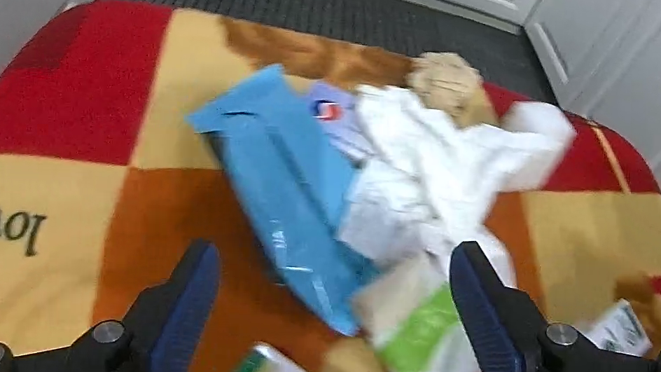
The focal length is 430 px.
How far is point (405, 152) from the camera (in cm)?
22.7
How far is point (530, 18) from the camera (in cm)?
142.5
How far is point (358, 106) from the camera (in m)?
0.240
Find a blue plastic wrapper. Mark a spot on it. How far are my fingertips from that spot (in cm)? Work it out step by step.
Where the fingertips would meet: at (332, 256), depth ≈ 13.1 cm
Blue plastic wrapper: at (290, 181), depth ≈ 18.7 cm
Ahead = object depth − fingertip depth = 18.7 − 13.1 = 5.6 cm
Right of the fingertips ≈ -1.8 cm
Down from the fingertips ≈ -1.8 cm
Total distance = √(ahead² + right² + down²) = √(5.6² + (-1.8)² + (-1.8)²) = 6.2 cm
